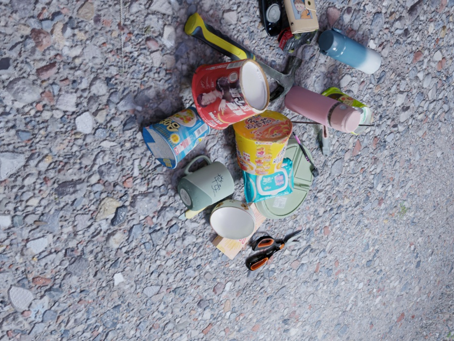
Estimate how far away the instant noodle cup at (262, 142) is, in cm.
105.2
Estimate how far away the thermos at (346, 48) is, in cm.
117.4
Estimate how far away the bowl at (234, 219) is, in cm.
112.3
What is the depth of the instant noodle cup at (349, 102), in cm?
121.6
